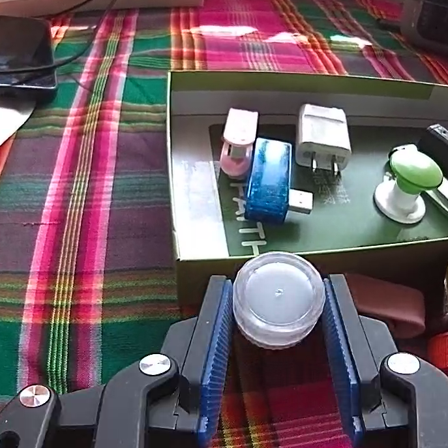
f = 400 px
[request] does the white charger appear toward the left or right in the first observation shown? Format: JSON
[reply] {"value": "right"}
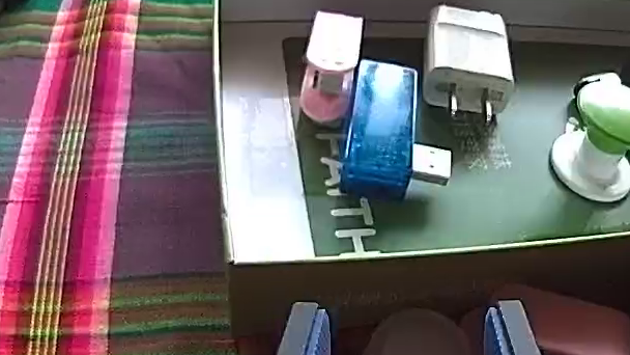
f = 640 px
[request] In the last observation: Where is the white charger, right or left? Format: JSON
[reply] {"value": "right"}
